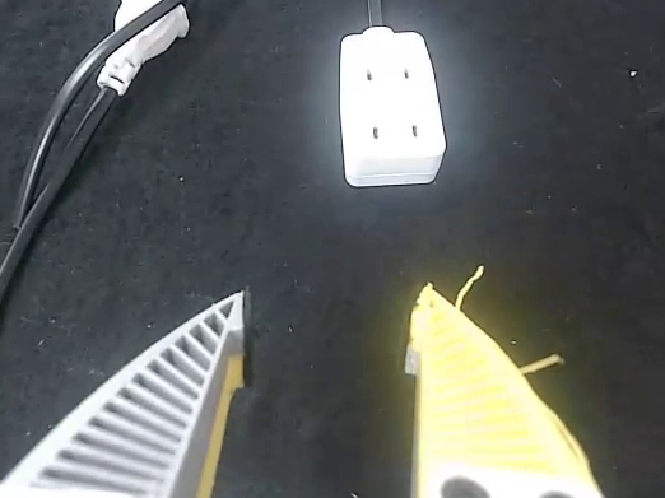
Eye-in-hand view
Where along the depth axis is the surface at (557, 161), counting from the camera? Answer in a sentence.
From where the picture was taken, the surface at (557, 161) is about 0.198 m away.

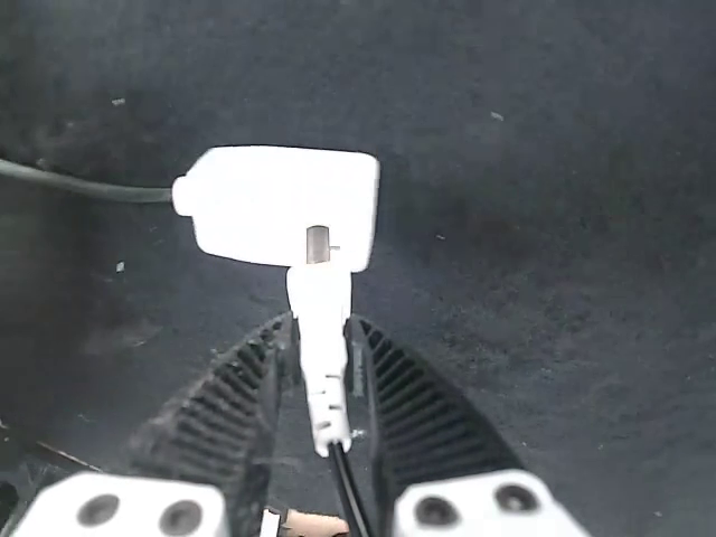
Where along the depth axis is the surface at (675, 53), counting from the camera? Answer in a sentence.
From where the picture was taken, the surface at (675, 53) is about 0.121 m away.

